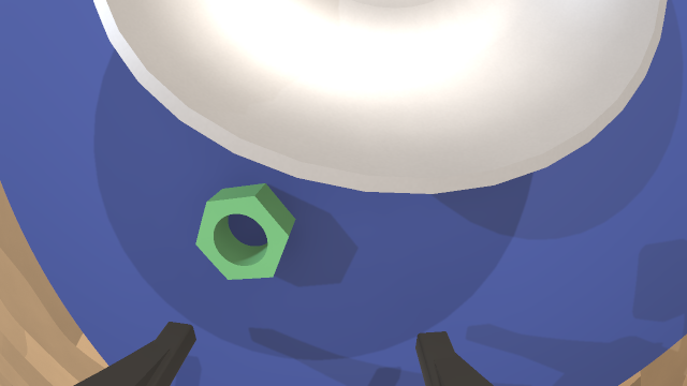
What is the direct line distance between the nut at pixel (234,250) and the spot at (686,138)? 19.7 cm
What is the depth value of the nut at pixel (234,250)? 10.2 cm
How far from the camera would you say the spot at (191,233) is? 10.7 cm
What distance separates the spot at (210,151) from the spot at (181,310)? 6.7 cm
